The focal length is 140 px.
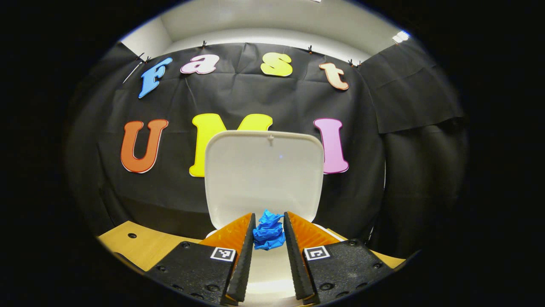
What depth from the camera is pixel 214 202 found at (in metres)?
0.19

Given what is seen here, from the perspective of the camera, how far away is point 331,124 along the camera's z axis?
1.985ft

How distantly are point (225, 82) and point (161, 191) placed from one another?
640 millimetres

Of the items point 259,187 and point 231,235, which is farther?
point 259,187

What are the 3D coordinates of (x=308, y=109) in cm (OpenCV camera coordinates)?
(18.8, -27.4, 63.2)

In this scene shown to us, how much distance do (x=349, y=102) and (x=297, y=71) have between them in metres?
0.38

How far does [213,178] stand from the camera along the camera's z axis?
184 millimetres

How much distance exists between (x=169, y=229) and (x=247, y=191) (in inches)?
21.10

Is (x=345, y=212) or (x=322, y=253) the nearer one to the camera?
(x=322, y=253)

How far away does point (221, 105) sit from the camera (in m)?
0.54

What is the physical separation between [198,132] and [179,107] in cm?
18.8

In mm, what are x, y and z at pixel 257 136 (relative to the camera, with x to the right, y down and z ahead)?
(-20, -34, 194)

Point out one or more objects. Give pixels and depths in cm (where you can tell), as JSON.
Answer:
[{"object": "wooden desk", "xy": [140, 245]}, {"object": "crumpled blue paper", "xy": [268, 232], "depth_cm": 11.5}]

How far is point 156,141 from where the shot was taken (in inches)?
16.92

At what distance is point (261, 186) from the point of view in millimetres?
201

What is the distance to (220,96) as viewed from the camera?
0.55 m

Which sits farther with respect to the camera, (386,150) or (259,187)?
(386,150)

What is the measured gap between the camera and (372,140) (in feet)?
2.00
